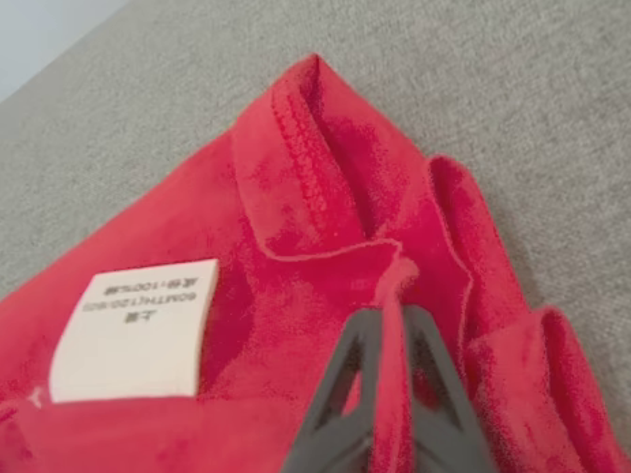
Operator: Estimate how far from the lens point (468, 38) is. Measure in mm. Format: JSON
Robot: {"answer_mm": 168}
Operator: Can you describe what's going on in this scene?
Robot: A red piece of clothing or cloth lies folded and rumpled on a grey textured surface, with a white printed tag showing on it. Dark gripper fingers reach in from the bottom edge, and a fold of the red fabric is bunched up between them.
Operator: I'm trying to tell which is farther from the camera, the white label located at (138, 330) or point (577, 311). Format: JSON
Robot: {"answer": "white label located at (138, 330)"}
Operator: How far is point (320, 81) from where the picture was taken in mm? Format: JSON
Robot: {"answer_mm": 161}
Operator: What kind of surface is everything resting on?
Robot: A grey, fabric-like surface
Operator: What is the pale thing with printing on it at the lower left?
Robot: It is a white label with dark printed text, attached to the cloth.
Operator: Which is farther out, point (556, 156) or point (326, 89)? Format: JSON
Robot: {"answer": "point (326, 89)"}
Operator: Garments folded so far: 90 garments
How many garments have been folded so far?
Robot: So far, 90 garments have been folded.
